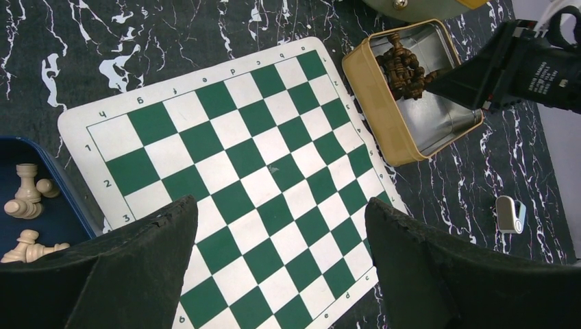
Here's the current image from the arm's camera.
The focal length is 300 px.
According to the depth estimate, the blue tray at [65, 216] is 0.255 m from the camera.
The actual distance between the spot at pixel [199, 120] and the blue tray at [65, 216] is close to 0.152 m.
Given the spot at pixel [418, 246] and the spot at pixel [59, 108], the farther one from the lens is the spot at pixel [59, 108].
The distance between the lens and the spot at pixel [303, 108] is 0.386 m.
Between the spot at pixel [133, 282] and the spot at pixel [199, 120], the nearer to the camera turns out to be the spot at pixel [133, 282].
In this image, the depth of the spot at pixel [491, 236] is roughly 0.515 m.
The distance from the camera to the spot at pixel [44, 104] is 0.264 m.
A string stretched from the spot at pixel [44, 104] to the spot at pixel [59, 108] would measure 0.012 m.
